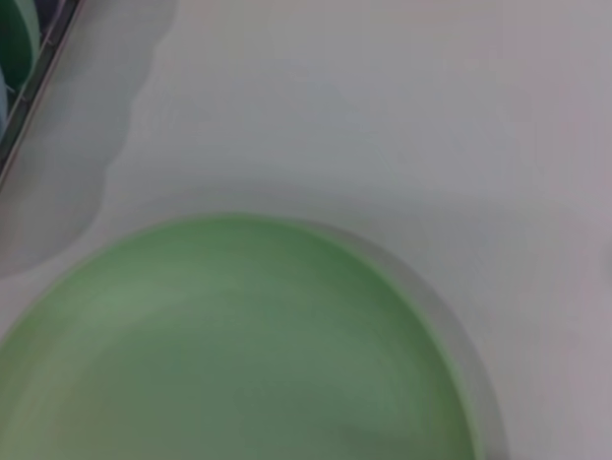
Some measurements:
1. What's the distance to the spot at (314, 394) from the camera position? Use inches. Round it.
9
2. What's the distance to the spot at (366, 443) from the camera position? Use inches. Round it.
9
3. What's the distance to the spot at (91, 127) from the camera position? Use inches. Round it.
13
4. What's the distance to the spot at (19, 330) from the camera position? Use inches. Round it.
10
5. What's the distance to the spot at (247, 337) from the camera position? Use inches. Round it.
10
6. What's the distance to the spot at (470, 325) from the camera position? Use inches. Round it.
9
